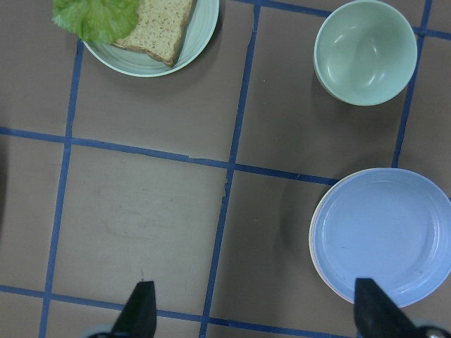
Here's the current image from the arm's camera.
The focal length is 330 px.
Looking through the wrist camera, do I go up or down to face the cream-white plate at pixel 132,63 head-on? Answer in JSON.
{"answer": "up"}
How far left or right of the fingertips is the cream-white plate at pixel 132,63 (centimeters)? No need to be exact. Answer in JSON. Positive means left.
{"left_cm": 15}
Is the light blue plate at pixel 381,225 leftward or rightward of the gripper? Answer in JSON.
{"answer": "right"}
What advance is still needed to bring the fingertips level with the cream-white plate at pixel 132,63 (centimeters)? No need to be exact. Answer in JSON.
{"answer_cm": 32}
